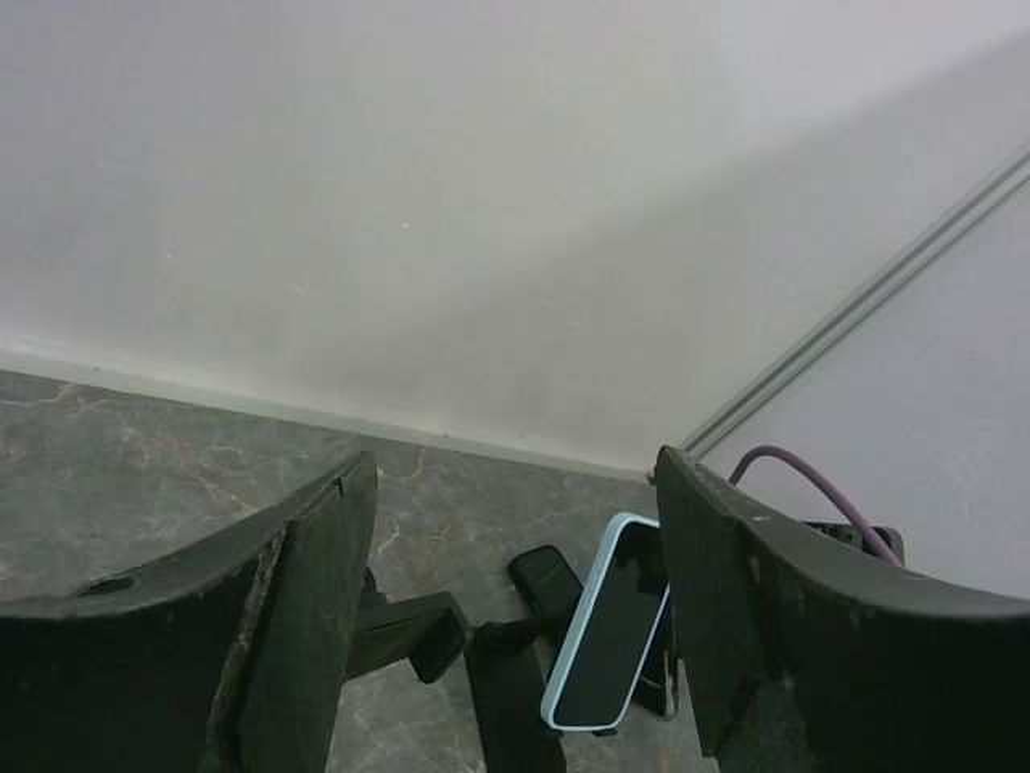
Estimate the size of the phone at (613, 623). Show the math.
Physical size ≈ 15.1 cm
Edges: (573, 730), (652, 521)
Size in the image = √((652 - 573)² + (730 - 521)²) = 223 px
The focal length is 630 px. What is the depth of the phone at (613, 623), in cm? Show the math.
Distance from the camera = focal length · physical size / size in the image = 630 · 15.1 / 223 = 42.7 cm
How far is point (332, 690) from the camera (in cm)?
11.3
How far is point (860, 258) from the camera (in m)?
0.759
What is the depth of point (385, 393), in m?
0.623
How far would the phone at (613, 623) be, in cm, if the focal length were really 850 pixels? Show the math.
Distance from the camera = focal length · physical size / size in the image = 850 · 15.1 / 223 = 57.6 cm
